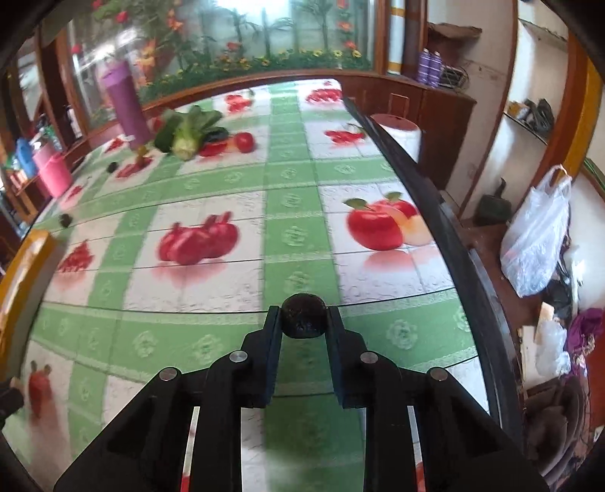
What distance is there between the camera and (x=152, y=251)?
201mm

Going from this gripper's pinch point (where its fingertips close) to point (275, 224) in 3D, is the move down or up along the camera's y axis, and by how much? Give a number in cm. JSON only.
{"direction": "up", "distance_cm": 6.3}

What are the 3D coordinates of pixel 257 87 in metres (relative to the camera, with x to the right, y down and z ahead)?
(-0.096, -0.370, 0.420)

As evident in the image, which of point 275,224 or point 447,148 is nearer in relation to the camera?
point 275,224

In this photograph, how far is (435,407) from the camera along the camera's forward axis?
2.04 inches

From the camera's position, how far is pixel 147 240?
8.30 inches

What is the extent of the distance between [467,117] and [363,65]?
693 millimetres

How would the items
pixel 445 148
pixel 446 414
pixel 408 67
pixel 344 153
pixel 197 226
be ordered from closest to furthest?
pixel 446 414 < pixel 197 226 < pixel 344 153 < pixel 408 67 < pixel 445 148

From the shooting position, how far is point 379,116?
1.007 m

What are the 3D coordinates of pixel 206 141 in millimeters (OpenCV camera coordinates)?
(-159, -188, 338)

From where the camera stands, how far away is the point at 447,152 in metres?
1.167

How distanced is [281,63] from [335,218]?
117.3cm

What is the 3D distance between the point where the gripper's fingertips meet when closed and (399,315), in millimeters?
75

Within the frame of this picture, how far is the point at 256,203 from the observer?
0.234 meters

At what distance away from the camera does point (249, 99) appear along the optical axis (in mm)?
429

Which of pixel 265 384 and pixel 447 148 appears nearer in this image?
pixel 265 384

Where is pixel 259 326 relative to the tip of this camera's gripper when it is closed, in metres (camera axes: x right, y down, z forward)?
(-0.030, 0.015, 0.025)

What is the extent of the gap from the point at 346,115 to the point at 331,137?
10.7 centimetres

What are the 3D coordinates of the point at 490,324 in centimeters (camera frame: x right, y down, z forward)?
(15.5, 5.9, 13.6)

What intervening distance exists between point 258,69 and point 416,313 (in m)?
1.270

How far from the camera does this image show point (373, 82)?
94.9 cm

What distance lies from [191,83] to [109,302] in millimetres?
1262

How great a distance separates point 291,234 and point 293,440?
0.535ft

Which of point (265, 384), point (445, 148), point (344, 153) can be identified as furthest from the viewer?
point (445, 148)

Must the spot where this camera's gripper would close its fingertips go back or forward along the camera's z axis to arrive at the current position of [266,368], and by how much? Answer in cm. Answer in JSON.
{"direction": "back", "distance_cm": 5.2}

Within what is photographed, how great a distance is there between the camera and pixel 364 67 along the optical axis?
92.7 cm

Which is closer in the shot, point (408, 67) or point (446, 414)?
point (446, 414)
